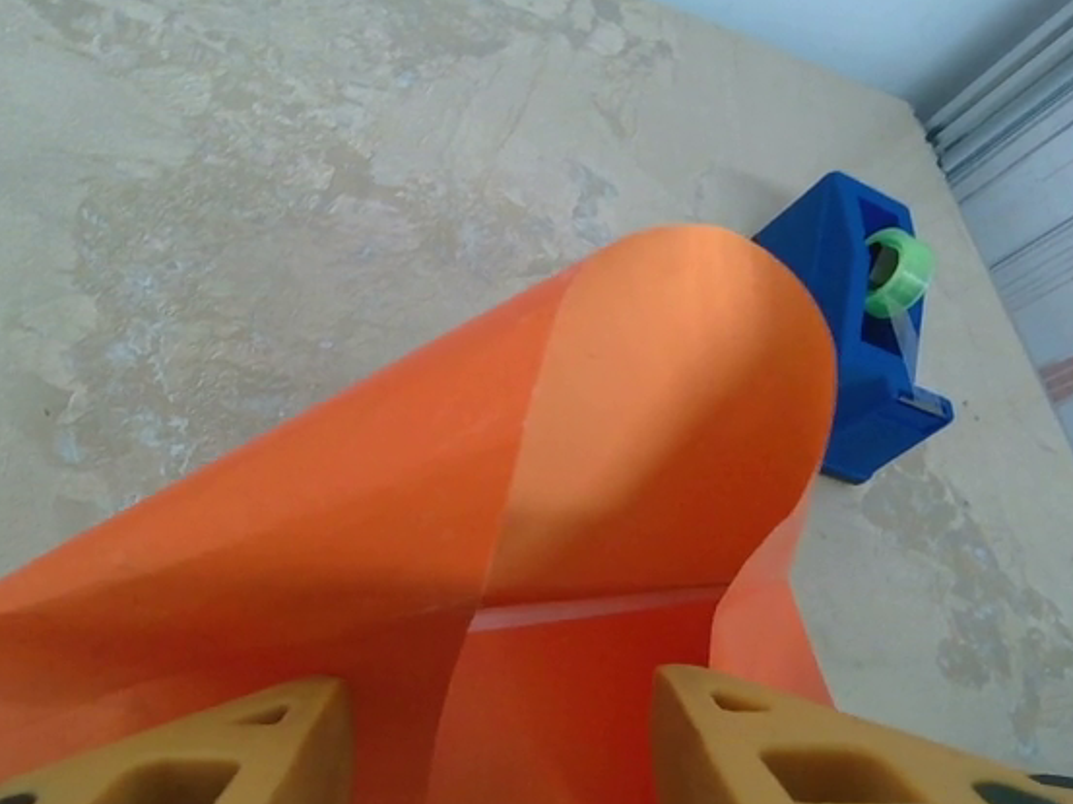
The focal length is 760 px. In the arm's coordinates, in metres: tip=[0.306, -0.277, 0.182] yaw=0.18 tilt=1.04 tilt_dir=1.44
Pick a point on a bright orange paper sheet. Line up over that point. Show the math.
Bright orange paper sheet: at (447, 548)
Going straight down, the gripper lands at: (236, 785)
Offset right in the image ≈ -0.015 m (as if seen from straight overhead; perspective puts the point's pixel right of the landing spot)
Offset up in the image ≈ 0.012 m
Image right, in the arm's axes = (cos(yaw), sin(yaw)) = (cos(0.18), sin(0.18)) = (0.984, 0.179)
Image up, in the arm's axes = (-sin(yaw), cos(yaw)) = (-0.179, 0.984)
Move = offset right * image right + offset up * image up = -0.015 * (0.984, 0.179) + 0.012 * (-0.179, 0.984) = (-0.017, 0.009) m
New position = tip + move = (0.306, -0.277) + (-0.017, 0.009) = (0.289, -0.268) m
Length of the move = sqrt((-0.017)^2 + 0.009^2) = 0.019 m
Lined up to begin with (within 0.02 m)? 0.019 < 0.02, so yes
